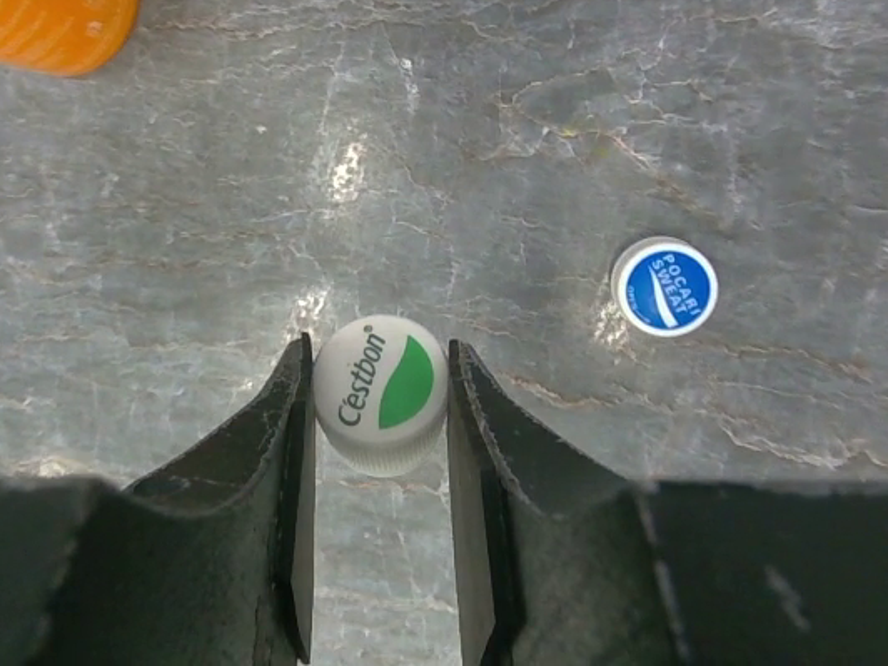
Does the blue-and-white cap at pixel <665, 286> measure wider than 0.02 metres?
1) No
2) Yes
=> 2) Yes
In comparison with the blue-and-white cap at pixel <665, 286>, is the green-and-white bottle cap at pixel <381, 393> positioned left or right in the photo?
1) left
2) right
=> 1) left
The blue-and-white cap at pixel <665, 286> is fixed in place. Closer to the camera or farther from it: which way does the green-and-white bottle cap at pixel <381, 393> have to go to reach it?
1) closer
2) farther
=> 2) farther
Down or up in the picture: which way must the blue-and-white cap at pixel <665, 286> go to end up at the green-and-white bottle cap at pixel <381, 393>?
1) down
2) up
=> 1) down
